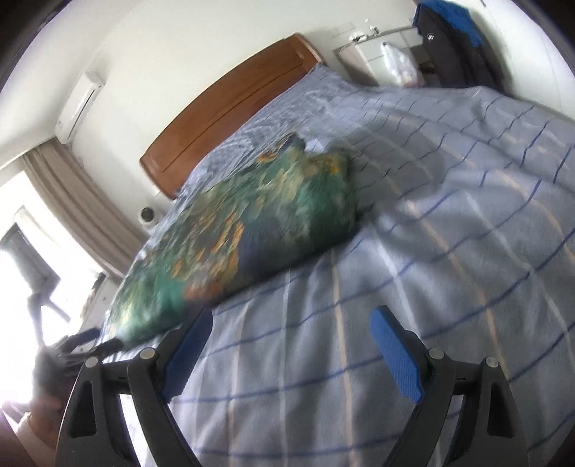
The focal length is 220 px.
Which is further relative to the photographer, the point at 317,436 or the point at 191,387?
the point at 191,387

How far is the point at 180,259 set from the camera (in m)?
0.273

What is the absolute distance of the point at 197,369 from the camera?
203 millimetres

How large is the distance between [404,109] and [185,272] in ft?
1.646

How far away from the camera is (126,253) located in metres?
1.945

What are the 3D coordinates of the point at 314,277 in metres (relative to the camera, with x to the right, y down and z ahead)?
(0.023, 0.029, 0.212)

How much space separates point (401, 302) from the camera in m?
0.142

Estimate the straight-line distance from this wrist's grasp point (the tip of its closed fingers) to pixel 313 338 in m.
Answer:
0.050

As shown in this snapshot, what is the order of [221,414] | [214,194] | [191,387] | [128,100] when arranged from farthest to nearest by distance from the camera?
1. [128,100]
2. [214,194]
3. [191,387]
4. [221,414]

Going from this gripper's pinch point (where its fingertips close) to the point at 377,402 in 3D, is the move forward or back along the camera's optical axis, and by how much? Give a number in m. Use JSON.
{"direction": "back", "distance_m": 0.028}

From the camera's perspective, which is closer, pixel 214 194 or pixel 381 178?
pixel 381 178

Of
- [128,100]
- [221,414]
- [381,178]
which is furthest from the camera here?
[128,100]

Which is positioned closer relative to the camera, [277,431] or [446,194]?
[277,431]

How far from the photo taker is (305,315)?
183mm

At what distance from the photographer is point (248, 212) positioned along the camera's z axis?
24.4 centimetres

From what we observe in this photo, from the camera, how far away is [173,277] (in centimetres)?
26.4

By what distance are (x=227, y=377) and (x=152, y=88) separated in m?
2.406

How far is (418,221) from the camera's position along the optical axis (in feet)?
0.579

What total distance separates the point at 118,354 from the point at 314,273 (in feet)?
1.693

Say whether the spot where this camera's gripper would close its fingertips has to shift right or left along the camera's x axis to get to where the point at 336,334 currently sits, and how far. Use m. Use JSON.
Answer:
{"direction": "right", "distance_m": 0.034}

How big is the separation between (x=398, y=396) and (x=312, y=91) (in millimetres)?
1662

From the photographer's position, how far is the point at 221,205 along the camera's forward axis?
32.0 cm

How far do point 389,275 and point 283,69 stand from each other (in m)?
1.904

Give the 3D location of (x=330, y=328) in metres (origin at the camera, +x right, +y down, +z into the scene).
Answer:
(0.030, 0.062, 0.162)

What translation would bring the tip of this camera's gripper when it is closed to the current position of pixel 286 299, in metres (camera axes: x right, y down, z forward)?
(-0.005, 0.013, 0.079)

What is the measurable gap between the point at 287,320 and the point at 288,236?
82 mm

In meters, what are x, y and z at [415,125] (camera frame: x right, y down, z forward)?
(0.208, -0.202, 0.284)
